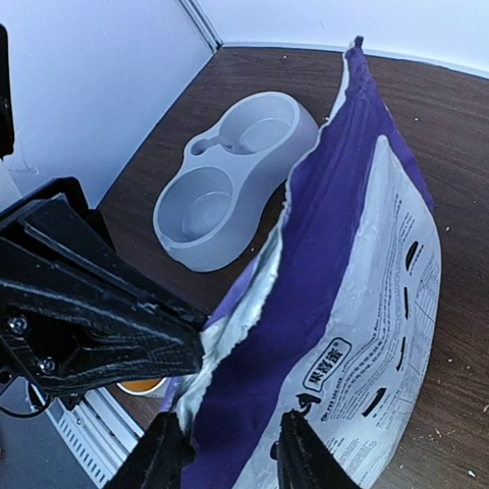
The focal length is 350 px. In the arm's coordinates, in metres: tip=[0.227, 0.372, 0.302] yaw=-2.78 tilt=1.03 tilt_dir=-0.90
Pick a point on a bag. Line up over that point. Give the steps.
Bag: at (321, 333)
Where the gripper would land: (228, 427)
Error right in the image ≈ 0.026 m
Error up in the image ≈ 0.030 m
Image right, in the arm's axes = (cos(yaw), sin(yaw)) = (cos(-2.78), sin(-2.78)) = (-0.935, -0.354)
Image up, in the arm's axes = (-sin(yaw), cos(yaw)) = (0.354, -0.935)
Move = error right × image right + error up × image up = 0.026 × (-0.935, -0.354) + 0.030 × (0.354, -0.935) = (-0.014, -0.037) m
New position = tip + move = (0.227, 0.372) + (-0.014, -0.037) = (0.213, 0.335) m
Distance to move = √((-0.014)² + (-0.037)²) = 0.040 m
Lined up before the move (within 0.02 m)? 0.040 ≥ 0.02, so no
